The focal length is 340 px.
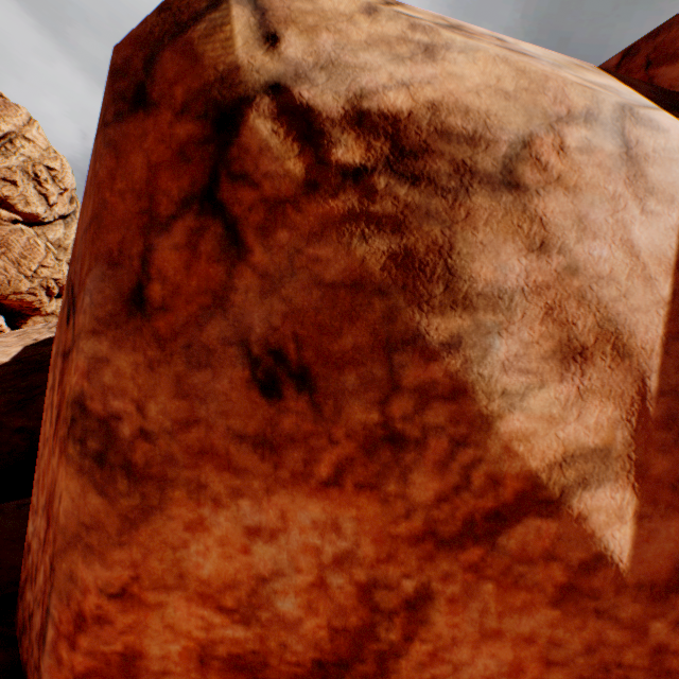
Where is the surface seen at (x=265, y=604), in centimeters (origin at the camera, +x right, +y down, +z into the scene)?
(-51, 182, 233)

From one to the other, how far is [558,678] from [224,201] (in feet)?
11.9

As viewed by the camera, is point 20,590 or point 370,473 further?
point 20,590

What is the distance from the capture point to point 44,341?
1356cm

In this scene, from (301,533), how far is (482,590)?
3.91 ft

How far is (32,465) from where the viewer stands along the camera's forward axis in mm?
10031

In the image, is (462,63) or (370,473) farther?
(462,63)

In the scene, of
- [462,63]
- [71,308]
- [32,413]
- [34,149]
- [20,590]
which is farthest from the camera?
[34,149]

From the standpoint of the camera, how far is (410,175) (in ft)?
6.59

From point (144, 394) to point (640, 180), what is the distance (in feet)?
11.9

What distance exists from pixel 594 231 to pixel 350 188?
1.62 metres

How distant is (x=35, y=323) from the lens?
150 feet

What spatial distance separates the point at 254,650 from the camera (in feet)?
7.86

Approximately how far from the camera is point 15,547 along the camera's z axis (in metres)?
5.93

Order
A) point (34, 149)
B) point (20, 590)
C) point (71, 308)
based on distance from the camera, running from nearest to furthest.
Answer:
point (71, 308)
point (20, 590)
point (34, 149)

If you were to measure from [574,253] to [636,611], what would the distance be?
7.27ft

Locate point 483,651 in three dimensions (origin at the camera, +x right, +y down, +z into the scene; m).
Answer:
(0.93, 2.03, 2.20)

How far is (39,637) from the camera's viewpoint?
3.17m

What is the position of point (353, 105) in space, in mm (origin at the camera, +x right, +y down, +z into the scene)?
(85, -1389, 2016)

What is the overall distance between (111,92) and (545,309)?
319 cm

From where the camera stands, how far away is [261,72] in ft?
6.47

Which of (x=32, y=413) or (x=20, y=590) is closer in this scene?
(x=20, y=590)

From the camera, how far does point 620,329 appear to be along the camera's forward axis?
2172 mm
